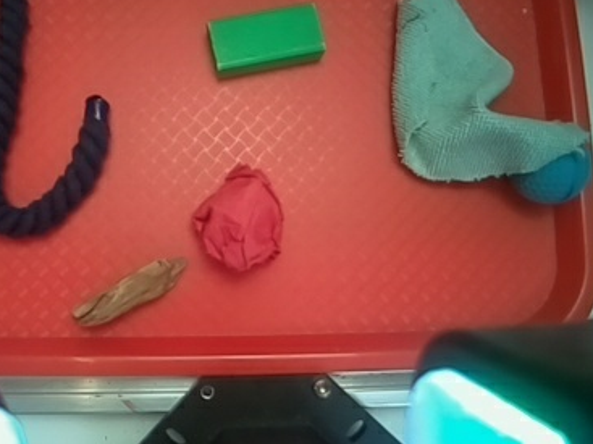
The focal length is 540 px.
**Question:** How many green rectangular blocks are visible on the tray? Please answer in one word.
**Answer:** One

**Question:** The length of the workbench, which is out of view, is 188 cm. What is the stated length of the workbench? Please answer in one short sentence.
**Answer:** The workbench is 188 cm long.

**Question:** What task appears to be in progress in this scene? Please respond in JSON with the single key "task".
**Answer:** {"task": "picking up or sorting assorted objects on a tray"}

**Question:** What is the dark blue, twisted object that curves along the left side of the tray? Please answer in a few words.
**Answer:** A dark blue rope

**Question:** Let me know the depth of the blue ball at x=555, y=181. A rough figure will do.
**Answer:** 30 cm

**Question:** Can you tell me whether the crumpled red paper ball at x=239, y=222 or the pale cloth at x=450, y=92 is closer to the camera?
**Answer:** the crumpled red paper ball

